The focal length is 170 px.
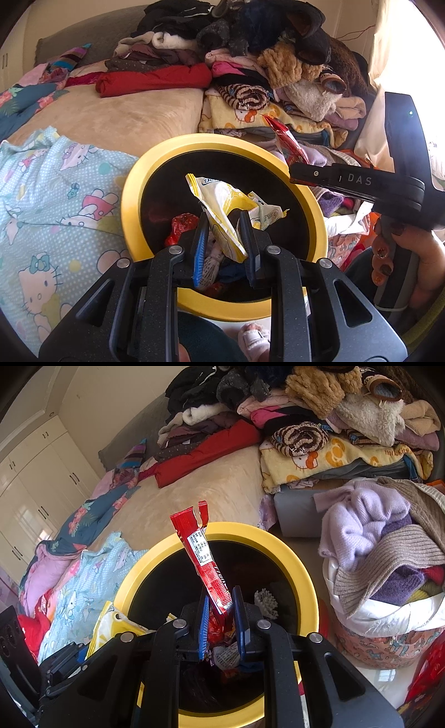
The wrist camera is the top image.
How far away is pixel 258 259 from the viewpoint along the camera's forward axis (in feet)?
0.242

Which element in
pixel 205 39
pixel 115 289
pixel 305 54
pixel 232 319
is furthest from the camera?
pixel 205 39

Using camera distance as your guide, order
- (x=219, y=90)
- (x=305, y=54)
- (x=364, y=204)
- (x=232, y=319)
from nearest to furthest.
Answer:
(x=232, y=319) < (x=364, y=204) < (x=305, y=54) < (x=219, y=90)

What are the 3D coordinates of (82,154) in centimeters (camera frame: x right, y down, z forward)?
(-25.4, -4.1, 23.2)

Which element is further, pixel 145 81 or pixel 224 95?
pixel 224 95

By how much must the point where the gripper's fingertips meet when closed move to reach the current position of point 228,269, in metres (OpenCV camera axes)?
(0.013, 0.155, 0.186)

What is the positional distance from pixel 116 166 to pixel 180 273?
0.771 ft

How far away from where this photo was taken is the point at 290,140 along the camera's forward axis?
0.186 m

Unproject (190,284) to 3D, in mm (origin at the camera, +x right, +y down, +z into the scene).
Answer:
(-14, 49, 66)

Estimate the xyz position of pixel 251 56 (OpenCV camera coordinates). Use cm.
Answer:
(12.7, -51.3, 58.6)

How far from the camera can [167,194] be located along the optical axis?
0.274 metres

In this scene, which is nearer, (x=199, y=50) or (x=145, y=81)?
(x=145, y=81)

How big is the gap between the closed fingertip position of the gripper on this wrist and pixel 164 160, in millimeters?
139

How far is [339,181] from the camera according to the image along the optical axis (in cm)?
11.2

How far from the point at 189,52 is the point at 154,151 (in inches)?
28.75

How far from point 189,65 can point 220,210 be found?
0.796 metres

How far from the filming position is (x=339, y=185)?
0.370 ft

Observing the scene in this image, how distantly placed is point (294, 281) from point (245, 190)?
0.275 metres

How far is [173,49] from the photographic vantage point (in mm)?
633

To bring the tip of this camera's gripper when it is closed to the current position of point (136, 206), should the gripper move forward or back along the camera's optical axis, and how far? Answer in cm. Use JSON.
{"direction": "forward", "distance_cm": 2.3}

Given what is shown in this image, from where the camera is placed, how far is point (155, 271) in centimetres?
6.3

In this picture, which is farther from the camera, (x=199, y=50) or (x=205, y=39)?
(x=199, y=50)

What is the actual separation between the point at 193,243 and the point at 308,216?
20.9cm

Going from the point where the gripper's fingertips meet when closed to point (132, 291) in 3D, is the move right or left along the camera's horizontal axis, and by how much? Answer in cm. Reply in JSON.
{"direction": "left", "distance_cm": 4.0}

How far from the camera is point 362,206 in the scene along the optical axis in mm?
430

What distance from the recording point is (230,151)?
0.297m

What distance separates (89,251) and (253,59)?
82.1cm
